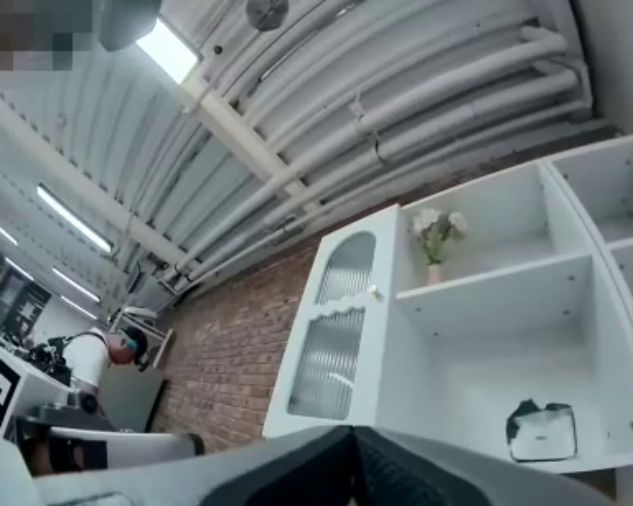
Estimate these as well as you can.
Looking at pixel (518, 239) and pixel (414, 127), what sits nearer the lens is pixel (518, 239).
From the lens, the flowers located at (437, 231) are about 0.596m away.
Relative to the camera, pixel (333, 220) sits at a depth of 1.751m.
From pixel (414, 127) to the flowers located at (437, 231) it is 0.814m.
The image puts pixel (409, 429) at a depth of 0.393m.
In the real scene, pixel (497, 119) and pixel (409, 429) are separated by 1.338m, point to point.
From pixel (333, 220) to pixel (518, 239) it is 1.241m.
